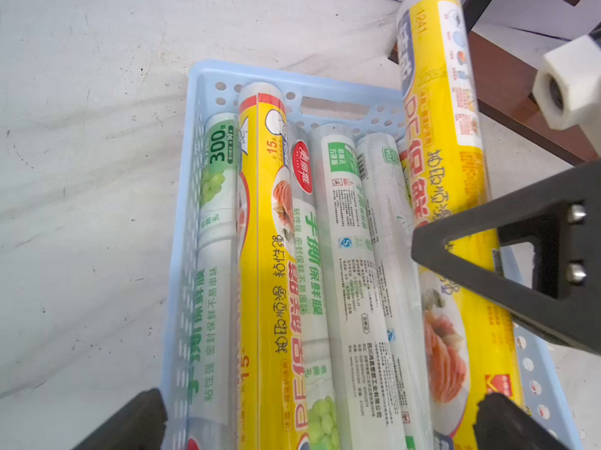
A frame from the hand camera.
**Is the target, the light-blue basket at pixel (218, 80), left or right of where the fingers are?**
The side of the gripper that the light-blue basket at pixel (218, 80) is on is the left.

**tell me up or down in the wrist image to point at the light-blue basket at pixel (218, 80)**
In the wrist camera frame, the gripper points at the light-blue basket at pixel (218, 80) by going up.

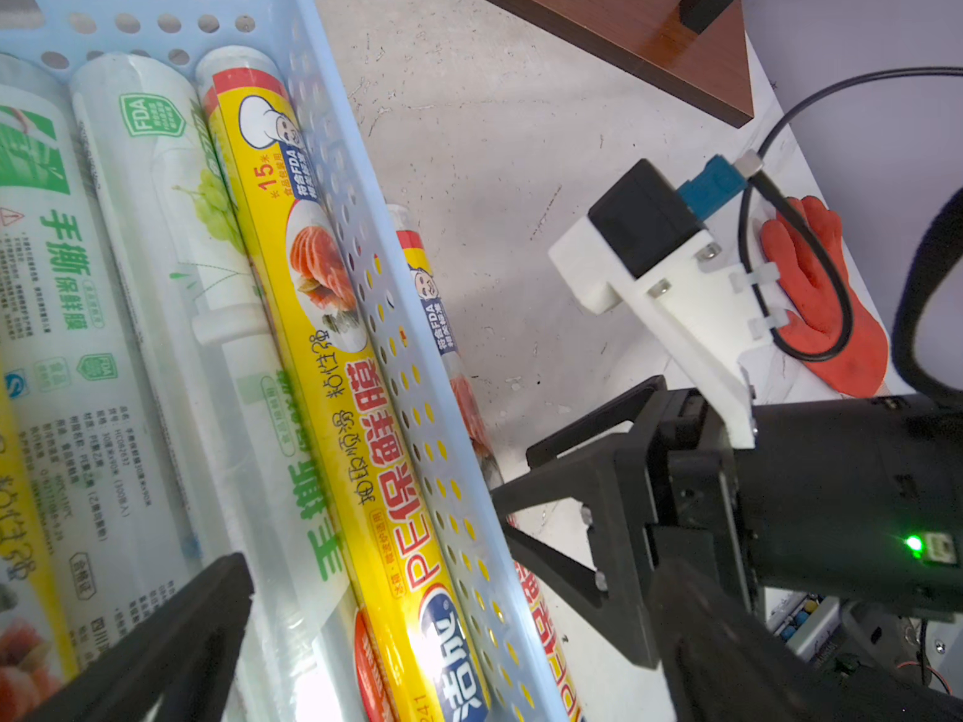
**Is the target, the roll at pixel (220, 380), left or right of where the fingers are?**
The side of the gripper that the roll at pixel (220, 380) is on is the left.

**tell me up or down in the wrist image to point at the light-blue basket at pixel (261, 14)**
In the wrist camera frame, the gripper points at the light-blue basket at pixel (261, 14) by going up.

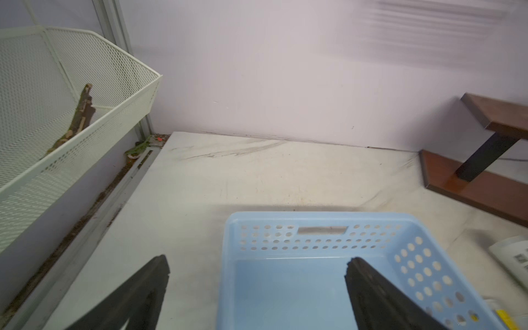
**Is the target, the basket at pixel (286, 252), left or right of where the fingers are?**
The side of the gripper that the basket at pixel (286, 252) is on is the right.

